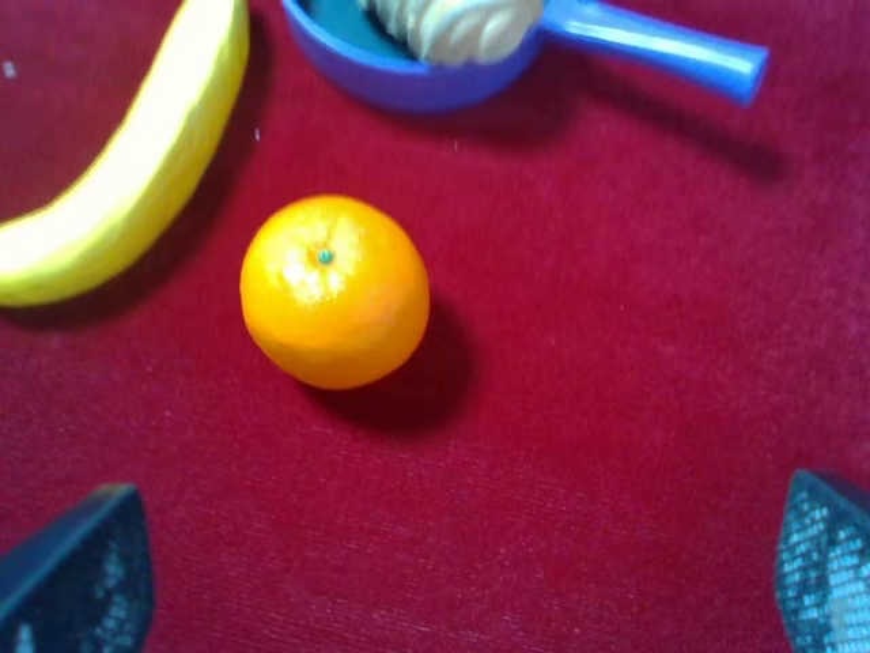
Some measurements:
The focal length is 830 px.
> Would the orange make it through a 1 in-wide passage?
no
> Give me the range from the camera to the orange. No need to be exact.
approximately 12 in
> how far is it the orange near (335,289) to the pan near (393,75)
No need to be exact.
approximately 5 in
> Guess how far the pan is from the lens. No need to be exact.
approximately 15 in
